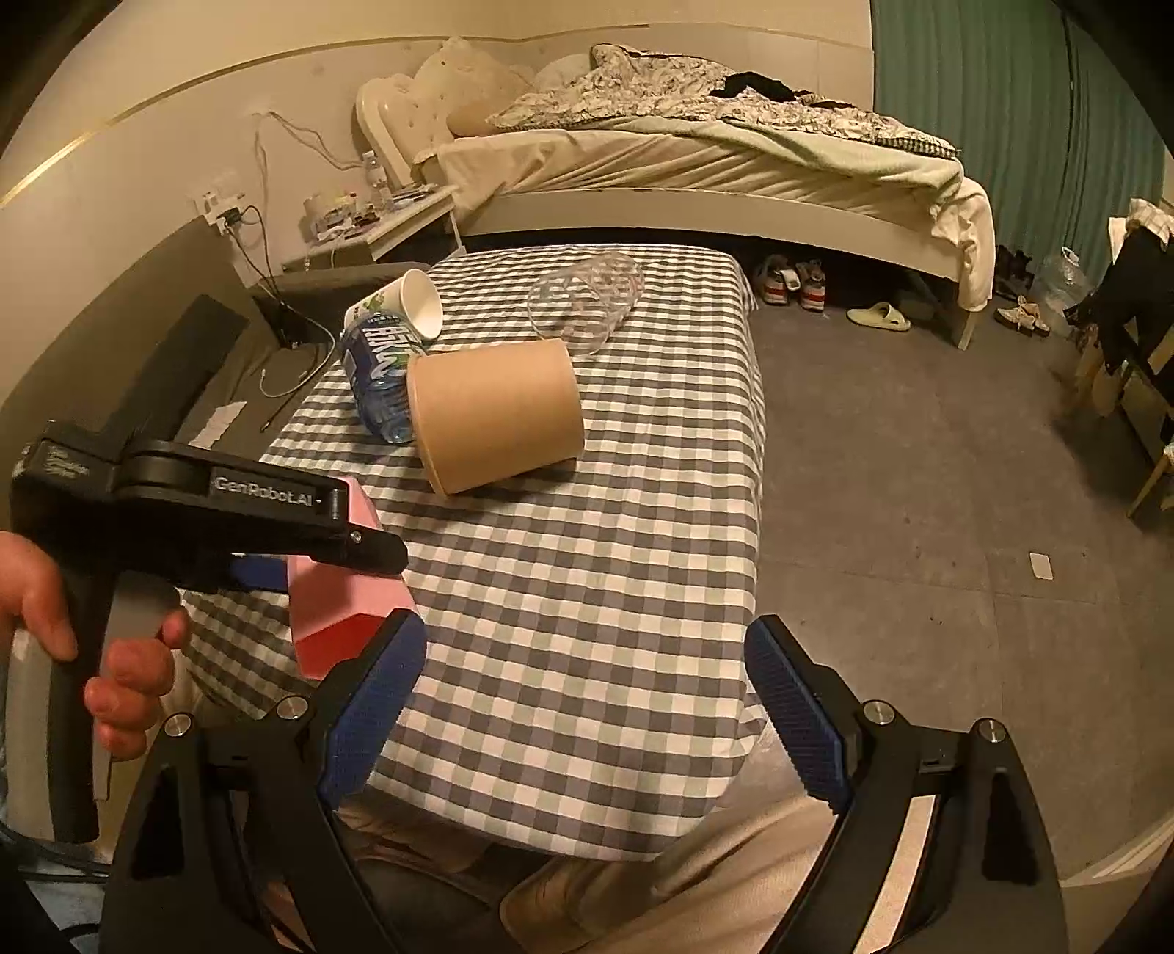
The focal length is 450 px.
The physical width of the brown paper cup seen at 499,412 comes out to 8.8 centimeters.
